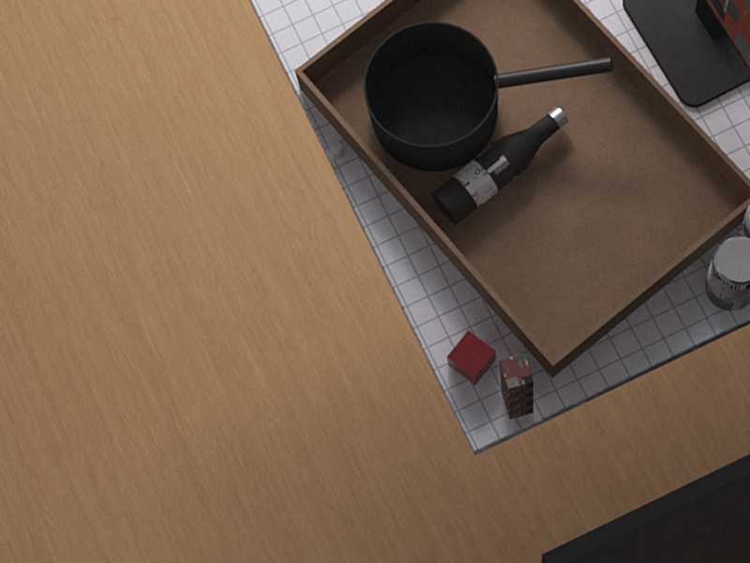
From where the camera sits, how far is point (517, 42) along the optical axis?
2.917 m

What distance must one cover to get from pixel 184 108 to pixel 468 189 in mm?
1282

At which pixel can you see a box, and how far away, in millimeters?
[517, 386], 2567 millimeters

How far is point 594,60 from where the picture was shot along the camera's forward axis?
2.748 meters

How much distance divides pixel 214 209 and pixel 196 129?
0.180 m

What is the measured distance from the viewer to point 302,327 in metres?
3.782

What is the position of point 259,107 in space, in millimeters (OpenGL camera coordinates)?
(-241, 361, -3923)

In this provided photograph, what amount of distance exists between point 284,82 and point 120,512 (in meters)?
0.951

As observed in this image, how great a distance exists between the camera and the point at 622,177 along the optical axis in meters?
2.841

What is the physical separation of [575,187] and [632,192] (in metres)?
0.086

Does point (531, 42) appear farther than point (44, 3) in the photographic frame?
No

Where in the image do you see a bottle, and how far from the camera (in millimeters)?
(494, 168), 2799 millimeters

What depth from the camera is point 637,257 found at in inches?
110.40

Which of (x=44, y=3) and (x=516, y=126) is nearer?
(x=516, y=126)

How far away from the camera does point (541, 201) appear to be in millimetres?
2841

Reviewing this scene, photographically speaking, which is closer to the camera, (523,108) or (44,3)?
(523,108)

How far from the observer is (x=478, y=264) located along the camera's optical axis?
2821 mm

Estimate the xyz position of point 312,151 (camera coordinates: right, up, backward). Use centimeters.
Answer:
(-12.8, 26.7, -388.6)

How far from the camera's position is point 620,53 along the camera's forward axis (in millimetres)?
2833
